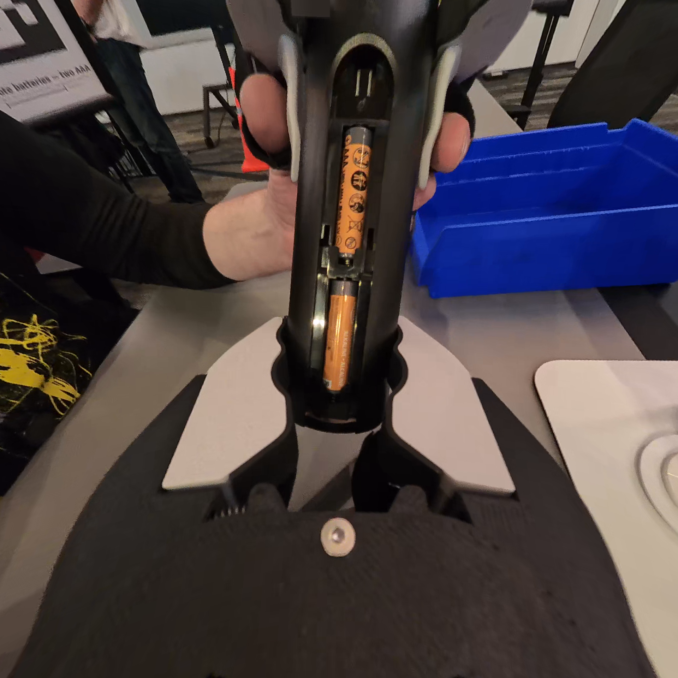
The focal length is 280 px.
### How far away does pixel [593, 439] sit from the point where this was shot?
Its depth is about 22.4 centimetres.

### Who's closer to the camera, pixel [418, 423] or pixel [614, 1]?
The closer one is pixel [418, 423].

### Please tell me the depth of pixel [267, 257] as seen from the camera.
The depth is 25.6 centimetres.

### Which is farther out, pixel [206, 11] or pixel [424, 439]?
Pixel [206, 11] is farther.

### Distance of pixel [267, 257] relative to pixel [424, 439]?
roughly 22.6 centimetres

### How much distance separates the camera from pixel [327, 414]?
Close to 11.0 centimetres.

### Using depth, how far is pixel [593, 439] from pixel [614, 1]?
Roughly 547.0 centimetres.

